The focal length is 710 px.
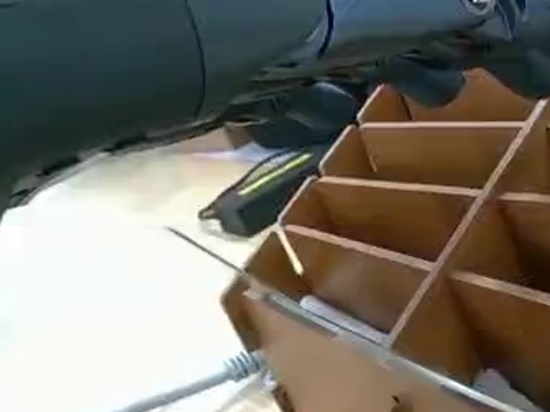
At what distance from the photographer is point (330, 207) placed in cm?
26.7

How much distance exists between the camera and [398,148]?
25.3 cm

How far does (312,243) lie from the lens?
0.777ft

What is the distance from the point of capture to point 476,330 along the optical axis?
0.535 ft

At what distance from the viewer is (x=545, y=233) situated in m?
0.159

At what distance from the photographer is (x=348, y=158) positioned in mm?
273

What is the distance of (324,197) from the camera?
0.881 ft

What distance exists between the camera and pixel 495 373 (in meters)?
0.165
